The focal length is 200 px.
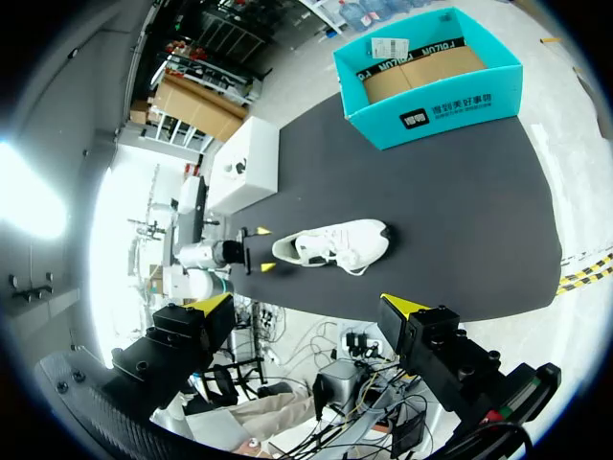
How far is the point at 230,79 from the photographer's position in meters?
2.778

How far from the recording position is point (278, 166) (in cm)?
76.0

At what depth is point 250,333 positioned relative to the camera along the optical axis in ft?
6.236

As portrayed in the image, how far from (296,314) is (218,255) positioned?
128.3 cm

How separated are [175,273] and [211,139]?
3184 mm

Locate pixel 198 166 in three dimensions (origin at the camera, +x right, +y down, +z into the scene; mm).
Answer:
(-2937, -1603, 4726)

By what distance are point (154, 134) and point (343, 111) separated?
18.063 feet

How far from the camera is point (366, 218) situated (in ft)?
1.557

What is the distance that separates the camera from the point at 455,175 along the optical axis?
33.2 centimetres

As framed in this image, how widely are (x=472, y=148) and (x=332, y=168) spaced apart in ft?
1.268

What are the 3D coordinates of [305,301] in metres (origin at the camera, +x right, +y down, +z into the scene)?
(-0.009, 0.223, 0.572)

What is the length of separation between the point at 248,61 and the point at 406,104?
204.57 inches

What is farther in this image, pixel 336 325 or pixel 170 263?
pixel 170 263

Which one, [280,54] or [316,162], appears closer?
[316,162]

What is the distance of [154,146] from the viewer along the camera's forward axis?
3.734 metres

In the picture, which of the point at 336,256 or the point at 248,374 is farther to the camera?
the point at 248,374

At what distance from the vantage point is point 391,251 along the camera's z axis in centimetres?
41.9

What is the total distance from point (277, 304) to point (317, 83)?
2.312 meters

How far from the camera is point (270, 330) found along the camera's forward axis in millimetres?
1819

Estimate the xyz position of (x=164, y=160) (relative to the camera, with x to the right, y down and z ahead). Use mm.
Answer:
(-3646, -1659, 4007)

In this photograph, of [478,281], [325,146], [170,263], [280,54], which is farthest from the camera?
[280,54]

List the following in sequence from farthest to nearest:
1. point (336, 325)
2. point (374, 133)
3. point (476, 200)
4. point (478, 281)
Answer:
point (336, 325)
point (374, 133)
point (476, 200)
point (478, 281)

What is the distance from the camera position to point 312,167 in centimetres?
62.6
